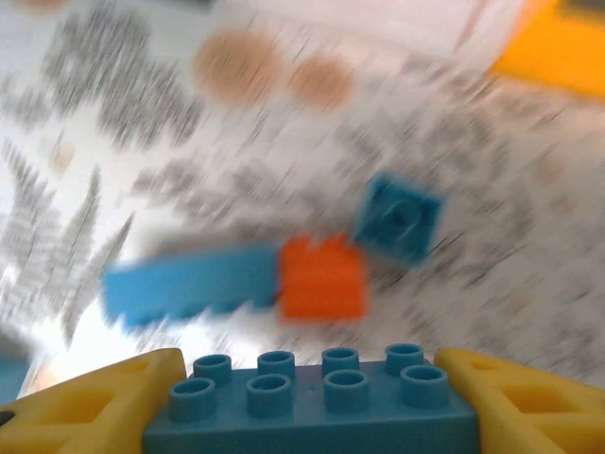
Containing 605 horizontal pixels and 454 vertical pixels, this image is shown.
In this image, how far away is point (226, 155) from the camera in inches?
6.86

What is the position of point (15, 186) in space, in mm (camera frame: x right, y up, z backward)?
(-133, 18, -167)

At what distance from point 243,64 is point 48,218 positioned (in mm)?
116

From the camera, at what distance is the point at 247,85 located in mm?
180

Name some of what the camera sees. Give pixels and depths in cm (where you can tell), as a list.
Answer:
- blue two-by-four lego [317, 388]
- orange lego [321, 276]: 14.3 cm
- small blue lego [399, 218]: 15.4 cm
- long blue lego [190, 285]: 13.5 cm

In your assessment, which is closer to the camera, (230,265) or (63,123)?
(230,265)

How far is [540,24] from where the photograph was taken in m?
0.140

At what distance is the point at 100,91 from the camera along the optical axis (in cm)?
17.6

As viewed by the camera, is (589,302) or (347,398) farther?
(589,302)

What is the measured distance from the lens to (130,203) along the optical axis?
0.554ft

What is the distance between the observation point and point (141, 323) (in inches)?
5.29

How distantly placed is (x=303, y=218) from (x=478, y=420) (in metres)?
0.116

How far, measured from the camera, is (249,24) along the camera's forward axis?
185 millimetres

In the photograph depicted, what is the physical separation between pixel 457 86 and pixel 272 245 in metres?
0.122

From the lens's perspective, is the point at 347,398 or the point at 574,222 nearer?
the point at 347,398

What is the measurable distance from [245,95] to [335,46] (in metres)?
0.052

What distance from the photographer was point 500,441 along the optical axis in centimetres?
6.2

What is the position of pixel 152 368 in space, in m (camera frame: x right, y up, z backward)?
(-0.033, -0.031, -0.080)
